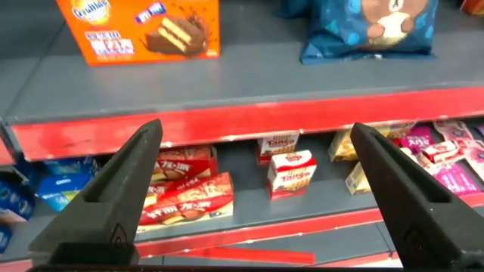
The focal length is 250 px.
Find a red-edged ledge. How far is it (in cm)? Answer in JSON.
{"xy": [89, 136], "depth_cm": 26.8}
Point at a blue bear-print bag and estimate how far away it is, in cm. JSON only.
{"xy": [360, 29], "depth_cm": 30.2}
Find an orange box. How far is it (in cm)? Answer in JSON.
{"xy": [128, 31], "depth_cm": 29.1}
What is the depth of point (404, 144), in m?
0.690
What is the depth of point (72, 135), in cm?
26.4
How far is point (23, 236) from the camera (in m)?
0.541
